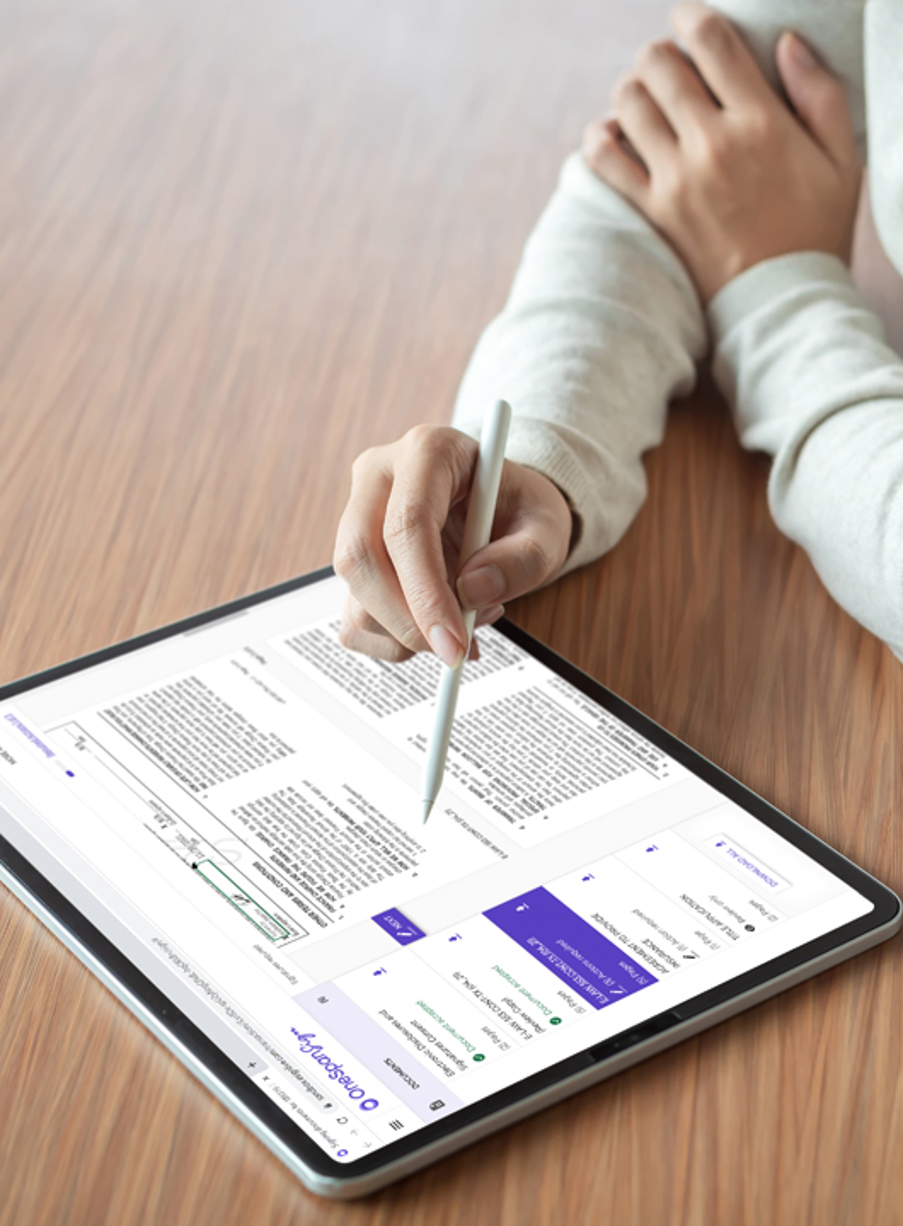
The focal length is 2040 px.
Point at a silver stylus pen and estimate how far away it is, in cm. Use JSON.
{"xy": [471, 544], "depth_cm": 74.1}
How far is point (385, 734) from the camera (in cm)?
75.4
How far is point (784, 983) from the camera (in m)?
0.68
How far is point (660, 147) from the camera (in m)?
0.97
